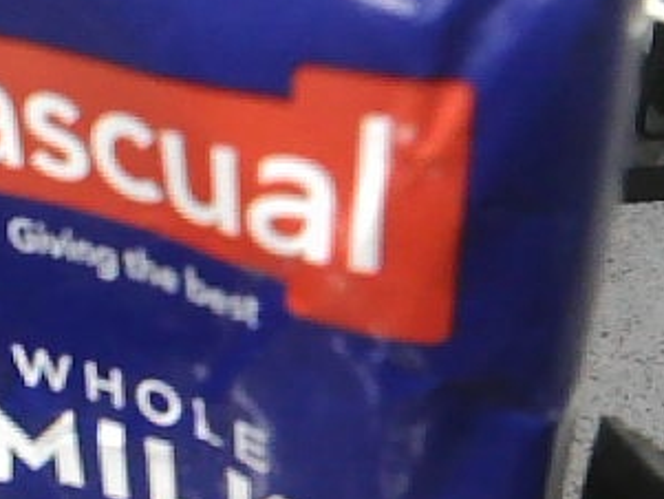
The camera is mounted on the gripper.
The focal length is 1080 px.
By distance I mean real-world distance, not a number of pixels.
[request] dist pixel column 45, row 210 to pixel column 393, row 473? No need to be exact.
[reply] 0.04 m
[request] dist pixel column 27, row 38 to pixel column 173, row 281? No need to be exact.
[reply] 0.02 m
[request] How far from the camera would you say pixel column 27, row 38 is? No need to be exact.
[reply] 0.08 m
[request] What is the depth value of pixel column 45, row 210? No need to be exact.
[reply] 0.09 m
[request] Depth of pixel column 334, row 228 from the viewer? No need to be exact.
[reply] 0.08 m
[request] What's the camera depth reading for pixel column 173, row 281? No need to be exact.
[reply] 0.09 m
